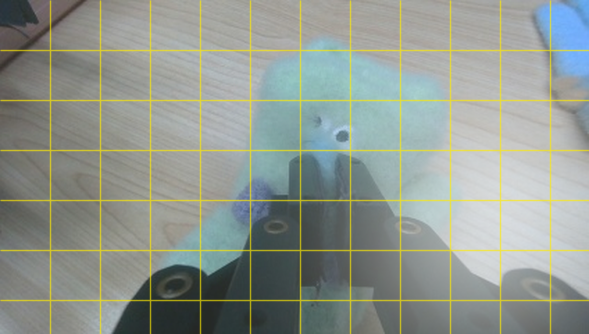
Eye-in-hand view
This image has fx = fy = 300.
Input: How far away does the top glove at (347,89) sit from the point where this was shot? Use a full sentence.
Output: The top glove at (347,89) is at a depth of 9.1 centimetres.
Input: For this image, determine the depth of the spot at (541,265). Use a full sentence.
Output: The range from the camera to the spot at (541,265) is 12.0 centimetres.
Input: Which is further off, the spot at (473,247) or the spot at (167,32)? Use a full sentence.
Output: Out of the spot at (473,247) and the spot at (167,32), the one further from the camera is the spot at (167,32).
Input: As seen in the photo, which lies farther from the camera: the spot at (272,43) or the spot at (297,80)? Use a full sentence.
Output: Of the spot at (272,43) and the spot at (297,80), the one farther from the camera is the spot at (272,43).
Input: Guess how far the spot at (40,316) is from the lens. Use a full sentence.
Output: The spot at (40,316) appears at a camera distance of 12.5 centimetres.
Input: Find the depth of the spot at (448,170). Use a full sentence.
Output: Judging by eye, the spot at (448,170) is 14.1 centimetres from the camera.
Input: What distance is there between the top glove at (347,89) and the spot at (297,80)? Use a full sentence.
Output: The segment joining the top glove at (347,89) and the spot at (297,80) has a length of 1.6 centimetres.
